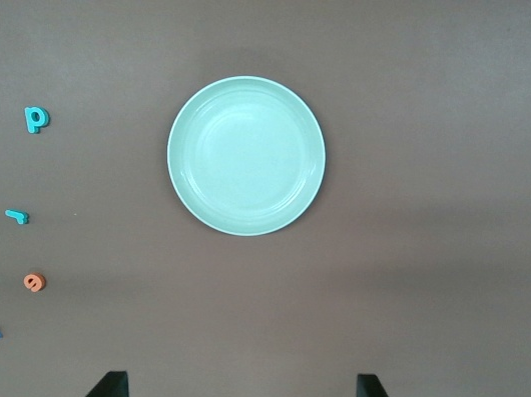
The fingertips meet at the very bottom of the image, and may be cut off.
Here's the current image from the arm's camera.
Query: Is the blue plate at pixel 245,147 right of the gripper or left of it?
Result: left
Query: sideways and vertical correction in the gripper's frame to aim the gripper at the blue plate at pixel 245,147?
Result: 0.02 m to the left, then 0.14 m up
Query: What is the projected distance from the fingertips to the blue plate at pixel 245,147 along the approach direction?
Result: 0.36 m
